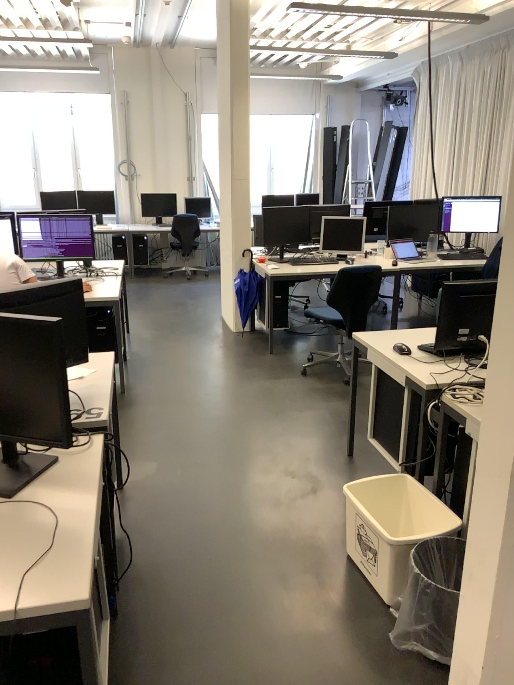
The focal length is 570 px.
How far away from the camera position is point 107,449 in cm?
179

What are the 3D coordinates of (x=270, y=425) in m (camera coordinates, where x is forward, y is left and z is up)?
(3.64, -0.09, -0.58)

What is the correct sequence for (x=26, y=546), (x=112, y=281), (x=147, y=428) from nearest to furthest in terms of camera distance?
1. (x=26, y=546)
2. (x=147, y=428)
3. (x=112, y=281)

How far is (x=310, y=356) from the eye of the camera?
4.68 meters

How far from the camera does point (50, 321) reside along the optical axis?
1463 mm

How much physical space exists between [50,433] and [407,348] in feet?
6.05

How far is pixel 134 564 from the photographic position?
2336 mm

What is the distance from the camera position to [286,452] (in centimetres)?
330

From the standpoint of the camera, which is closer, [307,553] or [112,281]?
[307,553]

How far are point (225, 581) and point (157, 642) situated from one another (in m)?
0.37

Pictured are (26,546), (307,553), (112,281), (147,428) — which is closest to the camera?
(26,546)

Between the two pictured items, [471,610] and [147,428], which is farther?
[147,428]

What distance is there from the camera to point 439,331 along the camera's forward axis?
2676mm

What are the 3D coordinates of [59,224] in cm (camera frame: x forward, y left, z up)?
(447, 154, 86)

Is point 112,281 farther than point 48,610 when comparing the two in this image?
Yes

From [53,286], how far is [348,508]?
4.91ft

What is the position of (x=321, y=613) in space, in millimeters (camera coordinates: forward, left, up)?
(2104, -241, -1025)

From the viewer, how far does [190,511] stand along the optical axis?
2705 millimetres

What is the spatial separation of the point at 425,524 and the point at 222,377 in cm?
247

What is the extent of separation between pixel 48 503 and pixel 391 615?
132cm

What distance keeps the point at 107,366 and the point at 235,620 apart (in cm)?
114

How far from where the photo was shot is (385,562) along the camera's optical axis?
2.11 metres

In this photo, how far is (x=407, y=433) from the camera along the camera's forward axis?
8.85 ft
